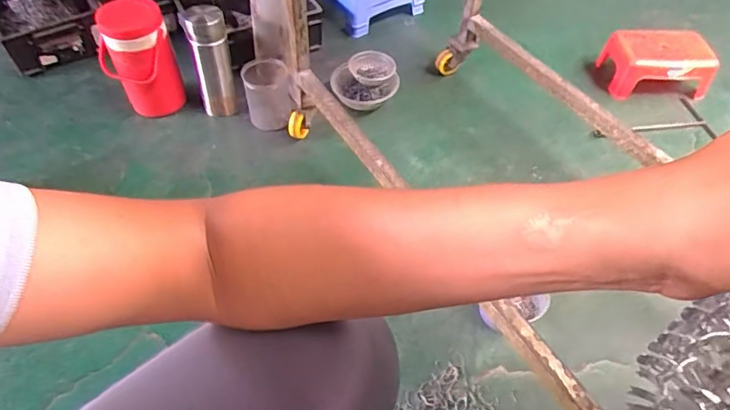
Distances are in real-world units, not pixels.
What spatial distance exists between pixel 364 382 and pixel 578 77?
53.53 inches

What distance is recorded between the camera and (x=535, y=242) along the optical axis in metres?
0.209

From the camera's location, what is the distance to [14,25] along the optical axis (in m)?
1.289

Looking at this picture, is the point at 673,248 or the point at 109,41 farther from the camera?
the point at 109,41

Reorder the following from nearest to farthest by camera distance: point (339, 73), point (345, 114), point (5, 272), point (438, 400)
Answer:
point (5, 272), point (438, 400), point (345, 114), point (339, 73)

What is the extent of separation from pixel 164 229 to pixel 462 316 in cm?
71.5

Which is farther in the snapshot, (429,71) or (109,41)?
(429,71)

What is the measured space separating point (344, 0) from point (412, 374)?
109.1 cm

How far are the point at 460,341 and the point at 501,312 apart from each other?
0.549 feet

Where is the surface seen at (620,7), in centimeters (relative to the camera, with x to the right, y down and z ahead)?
(84.6, -65.6, 169.4)

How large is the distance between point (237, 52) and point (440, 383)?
0.965 meters

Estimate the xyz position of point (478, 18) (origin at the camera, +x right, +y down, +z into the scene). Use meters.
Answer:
(0.286, -0.468, 1.282)

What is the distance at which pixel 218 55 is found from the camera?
1158 millimetres

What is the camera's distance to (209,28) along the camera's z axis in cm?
106.1

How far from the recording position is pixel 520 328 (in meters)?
0.732

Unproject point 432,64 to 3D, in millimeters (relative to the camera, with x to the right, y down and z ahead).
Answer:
(185, -386, 1402)

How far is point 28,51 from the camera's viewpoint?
4.144 feet

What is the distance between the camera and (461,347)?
88.7 cm

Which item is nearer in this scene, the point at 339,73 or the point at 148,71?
the point at 148,71

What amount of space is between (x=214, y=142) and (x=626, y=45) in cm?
111.1

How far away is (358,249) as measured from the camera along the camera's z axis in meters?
0.262

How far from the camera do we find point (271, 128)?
122.9 cm

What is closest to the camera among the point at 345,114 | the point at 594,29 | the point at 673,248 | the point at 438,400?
the point at 673,248
